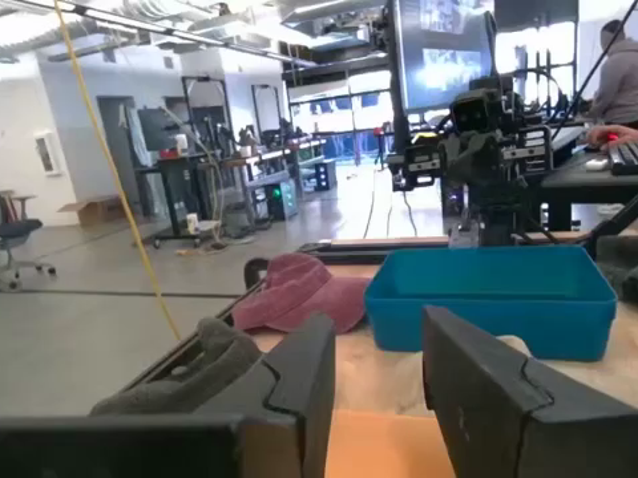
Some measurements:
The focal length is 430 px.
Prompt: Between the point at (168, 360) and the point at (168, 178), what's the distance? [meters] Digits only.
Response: 4.531

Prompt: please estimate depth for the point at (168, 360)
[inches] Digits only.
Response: 19.4

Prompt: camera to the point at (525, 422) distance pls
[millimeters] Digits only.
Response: 57

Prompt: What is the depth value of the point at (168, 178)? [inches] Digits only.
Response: 185.5

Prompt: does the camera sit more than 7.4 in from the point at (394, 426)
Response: yep

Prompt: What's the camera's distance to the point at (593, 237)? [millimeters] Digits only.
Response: 650

